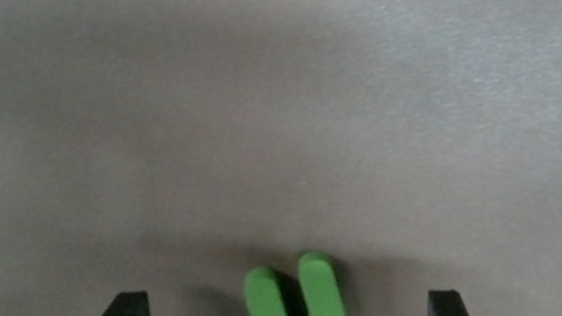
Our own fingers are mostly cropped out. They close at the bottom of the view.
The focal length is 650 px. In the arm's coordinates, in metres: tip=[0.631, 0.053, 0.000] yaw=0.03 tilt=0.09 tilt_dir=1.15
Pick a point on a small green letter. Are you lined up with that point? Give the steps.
Small green letter: at (295, 310)
Going straight down, the gripper lands at: (288, 315)
Offset right in the image ≈ 0.001 m
Offset up in the image ≈ -0.001 m
Image right, in the arm's axes = (cos(yaw), sin(yaw)) = (cos(0.03), sin(0.03)) = (1.000, 0.030)
Image up, in the arm's axes = (-sin(yaw), cos(yaw)) = (-0.030, 1.000)
Move = offset right × image right + offset up × image up = 0.001 × (1.000, 0.030) + (-0.001) × (-0.030, 1.000) = (0.001, -0.001) m
Target = tip + move = (0.631, 0.053) + (0.001, -0.001) = (0.632, 0.052) m
Length of the move = √(0.001² + (-0.001)²) = 0.001 m
Lined up (within 0.02 m)? 0.001 < 0.02, so yes
